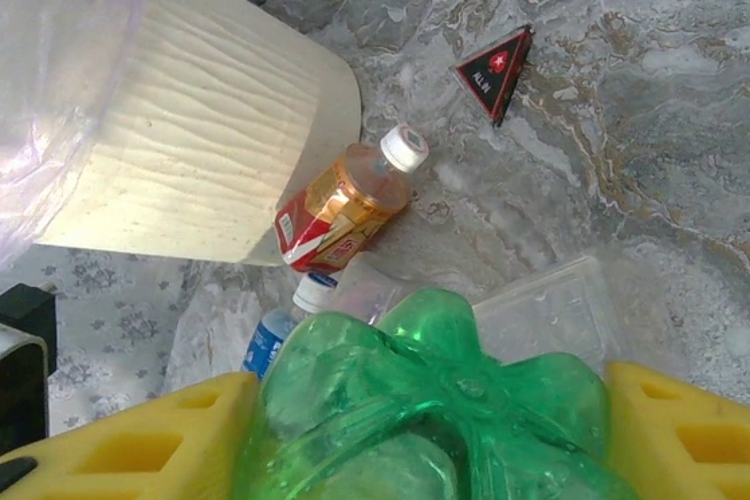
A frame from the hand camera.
fingertips → the red-label bottle at pixel 341,208: 27.0 cm
the small red-and-black triangle at pixel 498,71 offset from fingertips: right by 5.1 cm, up by 0.3 cm, forward by 27.4 cm
